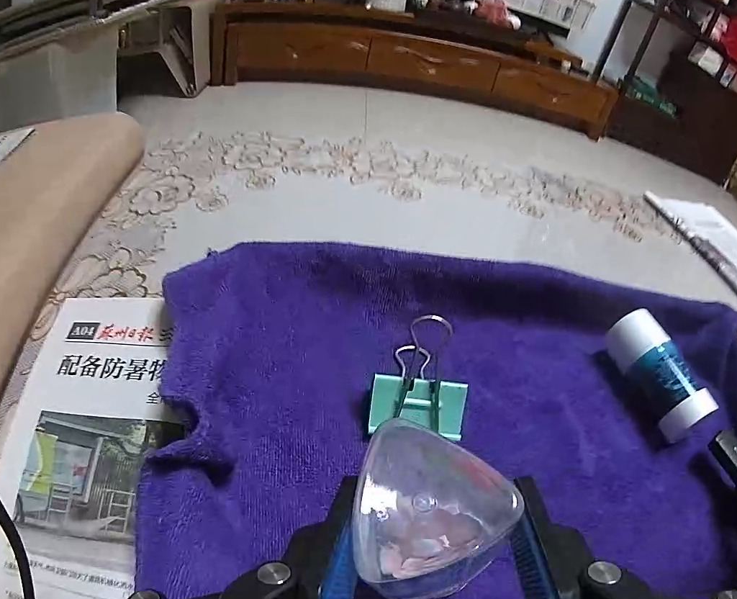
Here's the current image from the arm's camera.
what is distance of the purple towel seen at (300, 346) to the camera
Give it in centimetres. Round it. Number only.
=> 21
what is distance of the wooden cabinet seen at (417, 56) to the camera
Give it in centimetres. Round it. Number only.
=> 171
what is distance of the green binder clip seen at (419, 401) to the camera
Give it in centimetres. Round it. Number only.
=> 18
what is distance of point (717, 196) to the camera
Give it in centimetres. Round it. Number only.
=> 192
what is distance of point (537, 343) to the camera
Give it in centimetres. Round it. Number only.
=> 24
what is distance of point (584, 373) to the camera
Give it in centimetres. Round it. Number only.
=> 23
